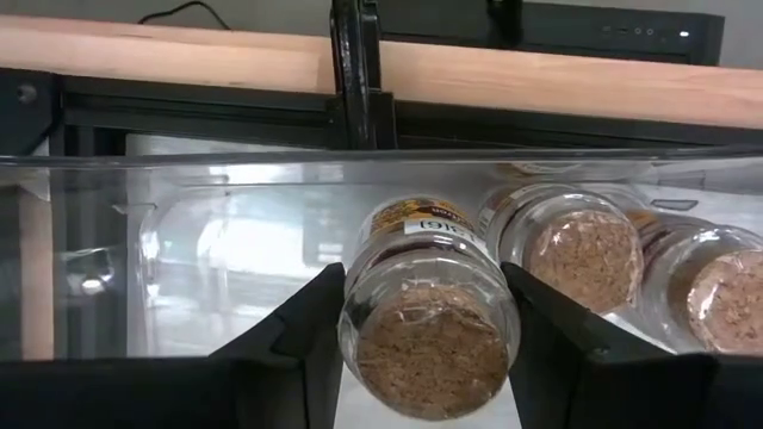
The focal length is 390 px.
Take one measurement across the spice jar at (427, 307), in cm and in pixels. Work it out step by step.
Physical size ~ 3.6 cm
Endpoints: (346, 294), (518, 323)
Size in the image = sqrt((518 - 346)**2 + (323 - 294)**2) = 174 px
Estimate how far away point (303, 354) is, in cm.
6.1
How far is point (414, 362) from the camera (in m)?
0.073
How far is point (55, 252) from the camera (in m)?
0.163
